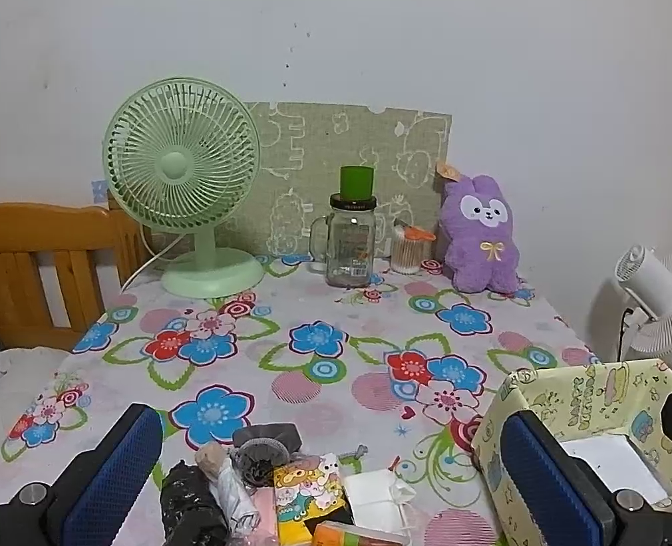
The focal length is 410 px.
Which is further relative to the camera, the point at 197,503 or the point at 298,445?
the point at 298,445

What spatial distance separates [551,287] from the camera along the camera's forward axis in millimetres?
842

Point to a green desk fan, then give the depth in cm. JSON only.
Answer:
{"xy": [183, 179], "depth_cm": 48.6}

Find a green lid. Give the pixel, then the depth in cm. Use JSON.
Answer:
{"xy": [357, 183], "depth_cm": 60.6}

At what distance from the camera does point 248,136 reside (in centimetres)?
49.9

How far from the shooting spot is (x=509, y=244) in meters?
0.664

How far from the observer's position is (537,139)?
71.2 centimetres

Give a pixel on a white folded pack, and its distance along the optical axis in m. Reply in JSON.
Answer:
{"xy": [380, 495], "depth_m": 0.270}

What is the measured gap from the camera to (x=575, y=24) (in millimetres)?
612

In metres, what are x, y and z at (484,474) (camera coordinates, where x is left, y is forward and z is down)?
(-0.128, 0.303, 0.170)

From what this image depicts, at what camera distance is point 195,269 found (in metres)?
0.642

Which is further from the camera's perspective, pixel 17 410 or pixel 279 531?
pixel 17 410

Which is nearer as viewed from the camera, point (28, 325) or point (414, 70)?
point (414, 70)

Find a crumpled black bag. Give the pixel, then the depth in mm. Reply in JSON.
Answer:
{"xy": [191, 518], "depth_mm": 218}

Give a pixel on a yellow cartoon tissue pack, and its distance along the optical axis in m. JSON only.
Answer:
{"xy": [310, 498], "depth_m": 0.253}

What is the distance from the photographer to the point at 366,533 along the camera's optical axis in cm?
20.6

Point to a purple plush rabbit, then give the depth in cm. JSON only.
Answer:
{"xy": [480, 239], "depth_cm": 65.2}

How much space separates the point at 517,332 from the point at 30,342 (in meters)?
1.036

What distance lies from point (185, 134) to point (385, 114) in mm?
371

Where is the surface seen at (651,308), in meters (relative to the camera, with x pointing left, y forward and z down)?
(-0.669, 0.677, 0.067)

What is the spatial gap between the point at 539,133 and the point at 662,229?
18.21 inches

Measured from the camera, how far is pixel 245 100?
66.5 centimetres

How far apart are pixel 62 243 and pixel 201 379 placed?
523mm
